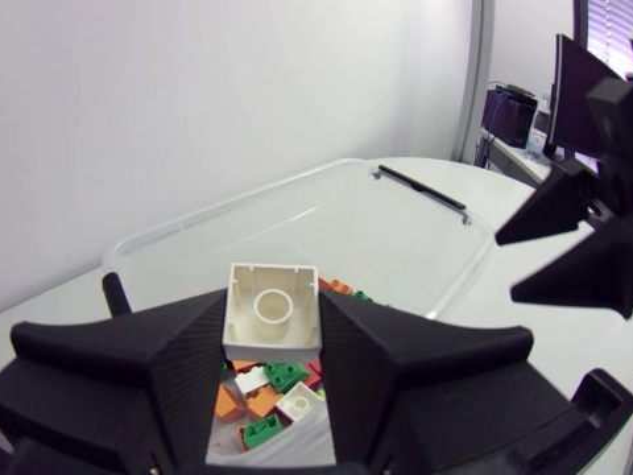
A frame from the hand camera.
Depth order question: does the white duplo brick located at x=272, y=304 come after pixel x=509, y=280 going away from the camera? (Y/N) N
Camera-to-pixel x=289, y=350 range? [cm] 9.4 centimeters
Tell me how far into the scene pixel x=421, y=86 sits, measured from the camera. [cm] 89.5 centimeters
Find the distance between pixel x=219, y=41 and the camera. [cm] 38.5 centimeters
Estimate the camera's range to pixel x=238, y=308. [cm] 10.3 centimeters
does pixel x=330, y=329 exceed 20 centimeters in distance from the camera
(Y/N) N
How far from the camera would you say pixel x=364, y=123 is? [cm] 75.3 centimeters
